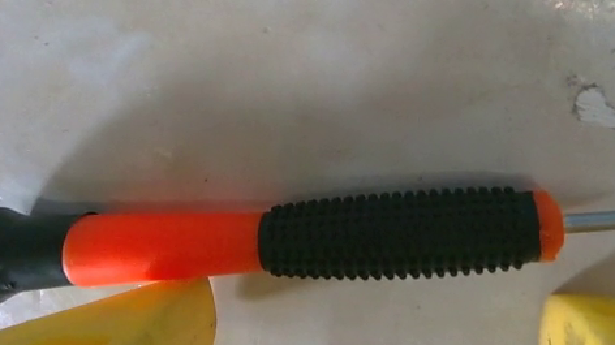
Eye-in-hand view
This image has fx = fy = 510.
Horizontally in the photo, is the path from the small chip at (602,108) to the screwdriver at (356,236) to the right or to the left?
Left
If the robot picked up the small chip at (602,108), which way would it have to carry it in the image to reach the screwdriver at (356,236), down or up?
Down
